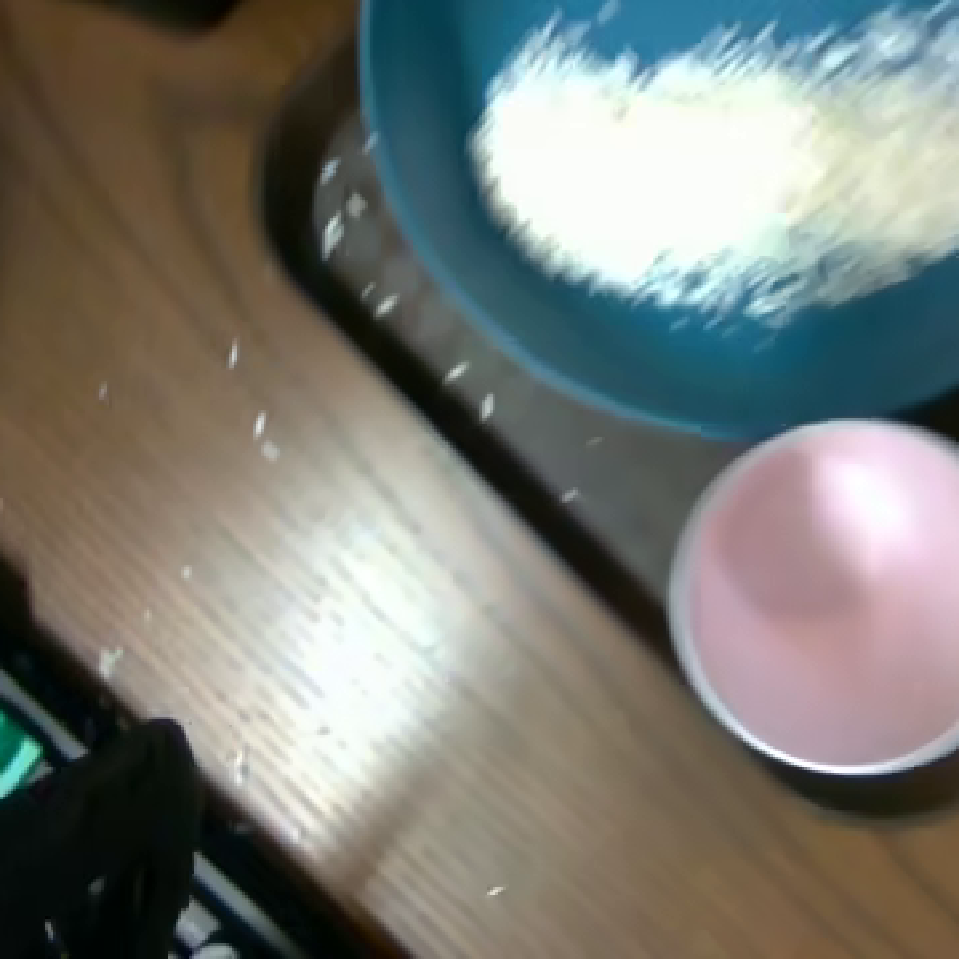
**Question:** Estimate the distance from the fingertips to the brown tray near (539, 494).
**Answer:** about 0.182m

